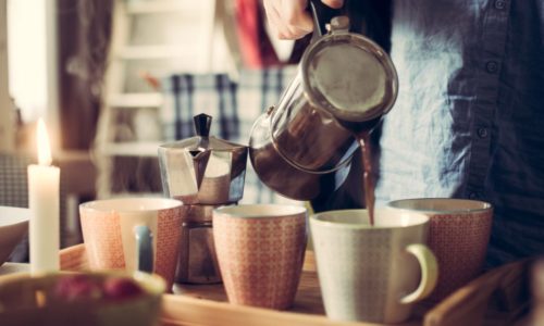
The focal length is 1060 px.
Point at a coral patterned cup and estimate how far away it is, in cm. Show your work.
Position in the image: (454, 238)
Endpoints: (444, 198), (465, 284)
Apparent span = √((465 - 444)² + (284 - 198)²) = 89 px
True span ≈ 8.5 cm
Depth = focal length × true span / apparent span = 1060 × 8.5 / 89 = 101.2 cm
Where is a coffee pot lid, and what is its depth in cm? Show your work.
Position in the image: (348, 74)
Endpoints: (317, 39), (384, 113)
Apparent span = √((384 - 317)² + (113 - 39)²) = 100 px
True span ≈ 9.4 cm
Depth = focal length × true span / apparent span = 1060 × 9.4 / 100 = 99.6 cm
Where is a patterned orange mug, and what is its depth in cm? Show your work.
Position in the image: (260, 252)
Endpoints: (255, 204), (267, 306)
Apparent span = √((267 - 255)² + (306 - 204)²) = 103 px
True span ≈ 9.6 cm
Depth = focal length × true span / apparent span = 1060 × 9.6 / 103 = 98.8 cm
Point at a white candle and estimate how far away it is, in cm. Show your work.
Position in the image: (44, 208)
Endpoints: (42, 121), (45, 271)
Apparent span = √((45 - 42)² + (271 - 121)²) = 150 px
True span ≈ 13.4 cm
Depth = focal length × true span / apparent span = 1060 × 13.4 / 150 = 94.7 cm
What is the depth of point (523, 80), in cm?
126.2
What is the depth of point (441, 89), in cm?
127.9
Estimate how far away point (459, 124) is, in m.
1.27
